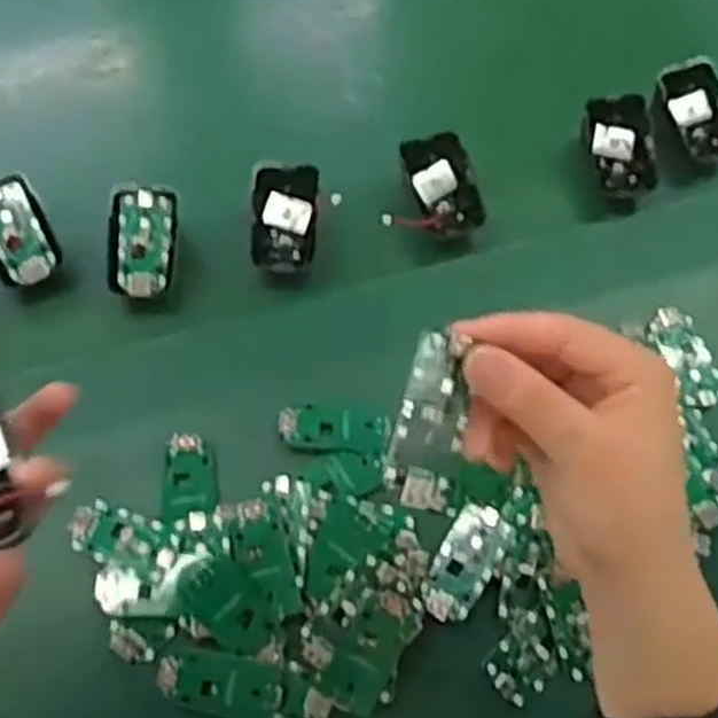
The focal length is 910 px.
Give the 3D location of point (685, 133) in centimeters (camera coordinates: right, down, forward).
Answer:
(22.6, -15.6, 63.0)

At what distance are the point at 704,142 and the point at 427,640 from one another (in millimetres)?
385

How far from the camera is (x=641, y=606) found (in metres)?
0.351

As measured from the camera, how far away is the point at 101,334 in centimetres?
59.1

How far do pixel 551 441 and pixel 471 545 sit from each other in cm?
18.8

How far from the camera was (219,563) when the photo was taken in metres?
0.495

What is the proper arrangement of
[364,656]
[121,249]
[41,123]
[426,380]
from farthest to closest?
[41,123] > [121,249] > [364,656] > [426,380]

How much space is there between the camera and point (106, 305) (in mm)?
597

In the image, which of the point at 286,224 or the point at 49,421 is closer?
the point at 49,421

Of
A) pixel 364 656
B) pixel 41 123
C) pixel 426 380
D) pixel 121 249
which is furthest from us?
pixel 41 123

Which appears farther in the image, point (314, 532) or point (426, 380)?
point (314, 532)

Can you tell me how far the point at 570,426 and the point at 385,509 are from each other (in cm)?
20.2

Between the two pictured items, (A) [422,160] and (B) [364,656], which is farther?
(A) [422,160]

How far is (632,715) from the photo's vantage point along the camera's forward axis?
374 millimetres

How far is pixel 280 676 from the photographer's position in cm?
48.1

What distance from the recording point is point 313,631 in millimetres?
487

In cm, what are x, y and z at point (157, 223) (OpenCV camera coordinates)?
(-12.7, -8.5, 57.2)

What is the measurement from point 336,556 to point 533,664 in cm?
12.0

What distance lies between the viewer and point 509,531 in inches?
20.17

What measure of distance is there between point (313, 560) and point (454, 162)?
27.7cm

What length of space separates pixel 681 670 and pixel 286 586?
21.4 cm

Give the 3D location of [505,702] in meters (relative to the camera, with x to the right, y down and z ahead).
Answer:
(0.077, 0.181, 0.486)

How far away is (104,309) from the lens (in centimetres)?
59.6
